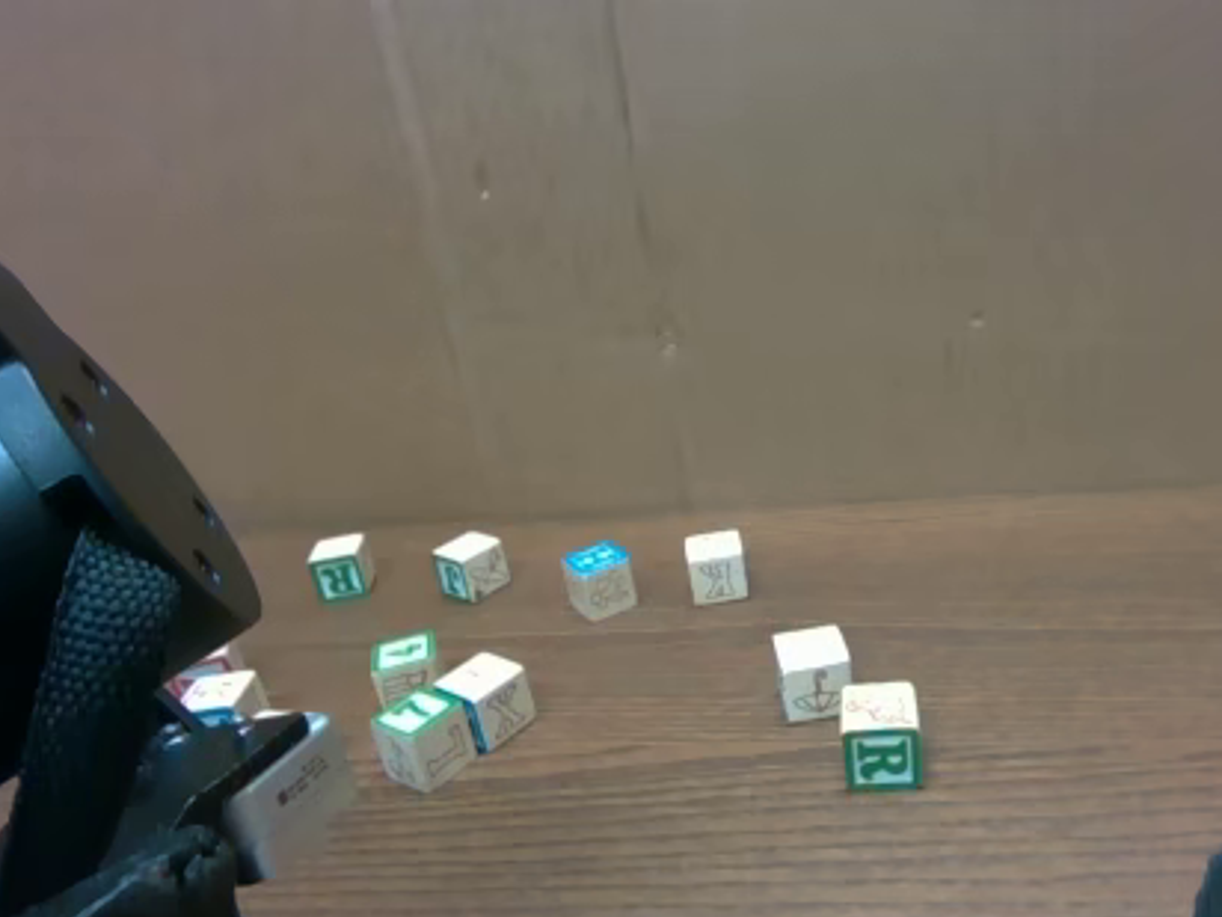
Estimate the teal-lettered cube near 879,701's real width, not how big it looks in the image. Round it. 3 cm
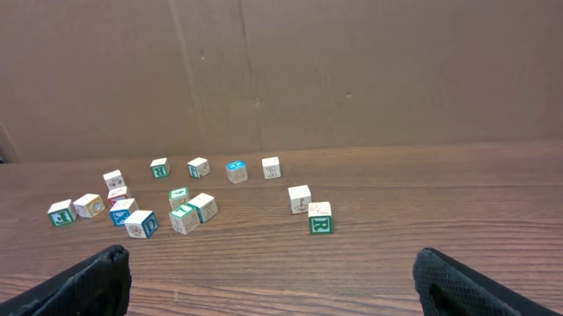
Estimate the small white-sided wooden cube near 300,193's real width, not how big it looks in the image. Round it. 3 cm
